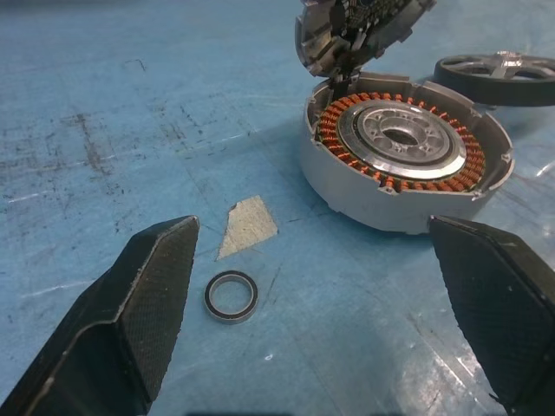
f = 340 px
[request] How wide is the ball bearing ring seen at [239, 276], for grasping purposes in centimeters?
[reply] 1.9 centimeters
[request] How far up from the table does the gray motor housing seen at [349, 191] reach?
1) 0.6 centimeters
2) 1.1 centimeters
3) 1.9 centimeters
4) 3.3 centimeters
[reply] 4
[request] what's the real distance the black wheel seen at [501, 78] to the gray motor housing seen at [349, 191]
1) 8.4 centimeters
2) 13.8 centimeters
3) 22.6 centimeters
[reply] 2
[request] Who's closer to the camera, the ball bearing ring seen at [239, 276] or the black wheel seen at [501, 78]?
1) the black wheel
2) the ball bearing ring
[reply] 2
